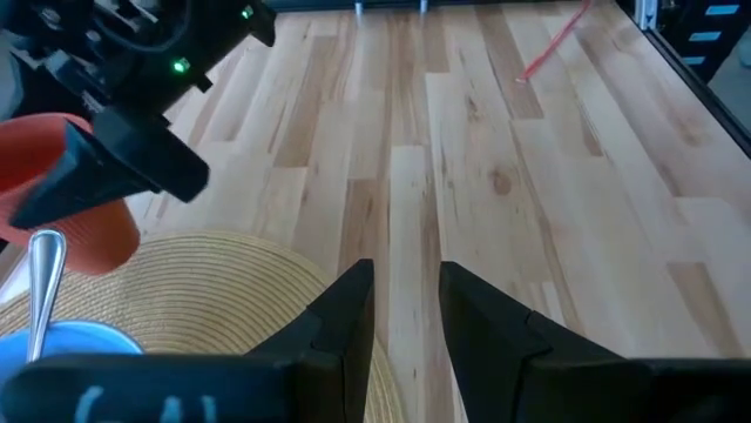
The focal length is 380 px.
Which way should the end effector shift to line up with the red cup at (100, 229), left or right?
left
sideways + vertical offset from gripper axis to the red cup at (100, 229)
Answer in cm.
20.3 left, 4.3 down
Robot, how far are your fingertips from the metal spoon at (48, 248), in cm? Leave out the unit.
23.9
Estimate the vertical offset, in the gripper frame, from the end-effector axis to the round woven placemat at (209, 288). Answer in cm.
10.9 down
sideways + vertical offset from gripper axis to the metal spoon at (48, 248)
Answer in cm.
20.9 left, 4.0 down
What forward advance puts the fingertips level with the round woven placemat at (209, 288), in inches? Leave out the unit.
7.0
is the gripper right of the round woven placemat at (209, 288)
Yes
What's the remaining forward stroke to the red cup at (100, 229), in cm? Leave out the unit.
14.4
